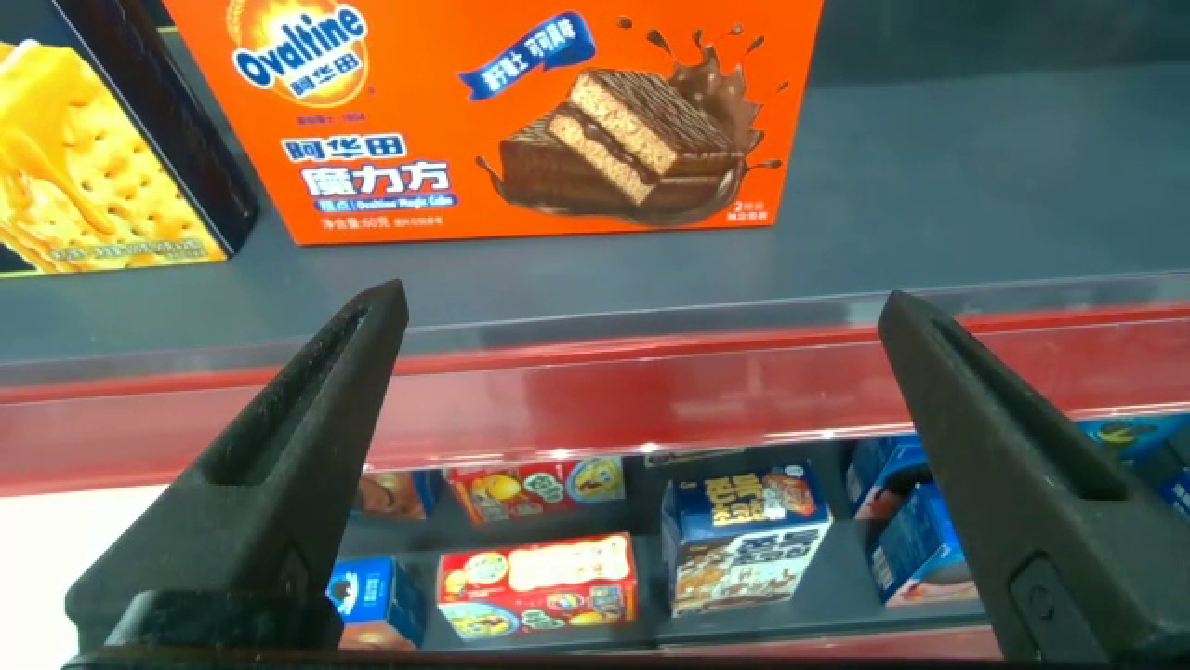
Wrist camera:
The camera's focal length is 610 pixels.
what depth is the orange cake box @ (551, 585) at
The camera is 0.422 metres from the orange cake box @ (551, 585).
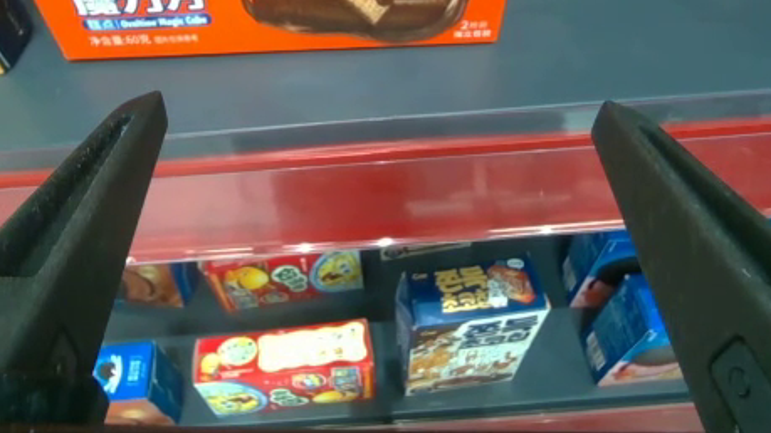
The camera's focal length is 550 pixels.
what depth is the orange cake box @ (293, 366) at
The camera is 0.423 metres from the orange cake box @ (293, 366).
